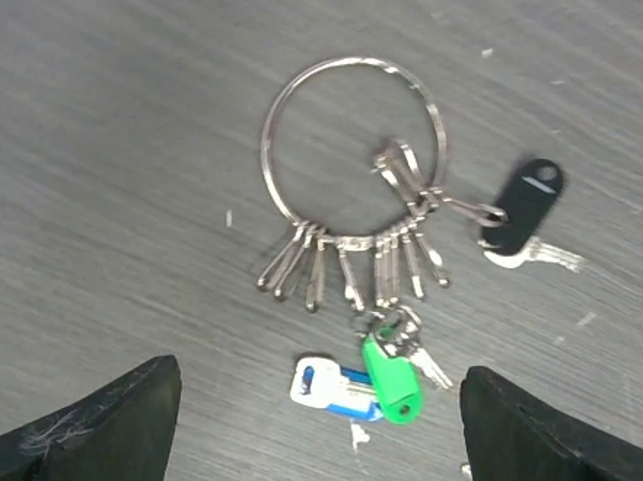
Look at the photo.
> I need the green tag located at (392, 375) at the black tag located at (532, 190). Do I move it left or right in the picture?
Right.
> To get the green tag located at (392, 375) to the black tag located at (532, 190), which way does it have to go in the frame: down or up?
Up.
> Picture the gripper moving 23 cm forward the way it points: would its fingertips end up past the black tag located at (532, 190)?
Yes.
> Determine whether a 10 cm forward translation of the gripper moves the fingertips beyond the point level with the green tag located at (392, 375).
Yes.
